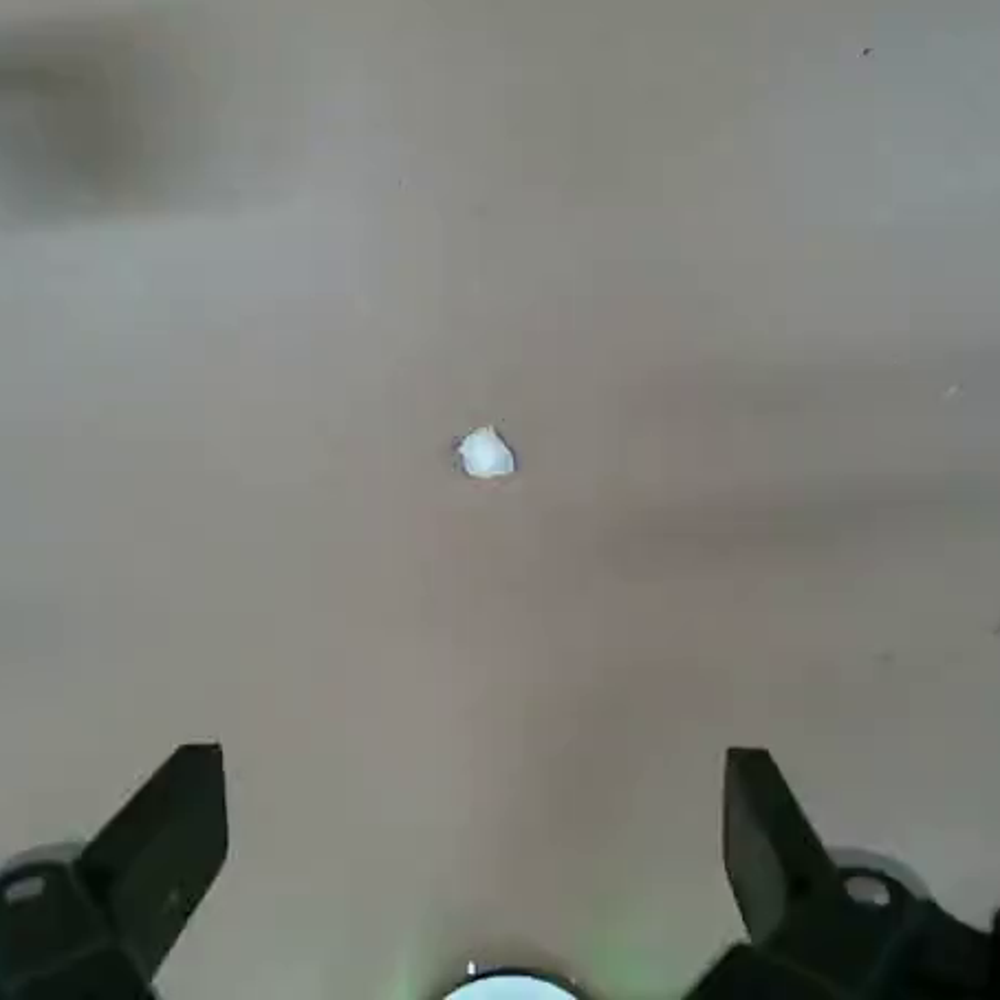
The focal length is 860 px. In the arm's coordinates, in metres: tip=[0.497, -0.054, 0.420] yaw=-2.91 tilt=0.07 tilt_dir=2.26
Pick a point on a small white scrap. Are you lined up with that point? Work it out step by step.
Small white scrap: pixel (485, 459)
Going straight down, the gripper lands at: (504, 441)
Offset right in the image ~ -0.013 m
Offset up in the image ~ -0.011 m
Image right, in the arm's axes = (cos(yaw), sin(yaw)) = (cos(-2.91), sin(-2.91)) = (-0.973, -0.230)
Image up, in the arm's axes = (-sin(yaw), cos(yaw)) = (0.230, -0.973)
Move = offset right * image right + offset up * image up = -0.013 * (-0.973, -0.230) + (-0.011) * (0.230, -0.973) = (0.010, 0.014) m
Target = tip + move = (0.497, -0.054) + (0.010, 0.014) = (0.507, -0.040) m
Distance to move = sqrt(0.010**2 + 0.014**2) = 0.017 m
Lined up (within 0.02 m)? 0.017 < 0.02, so yes
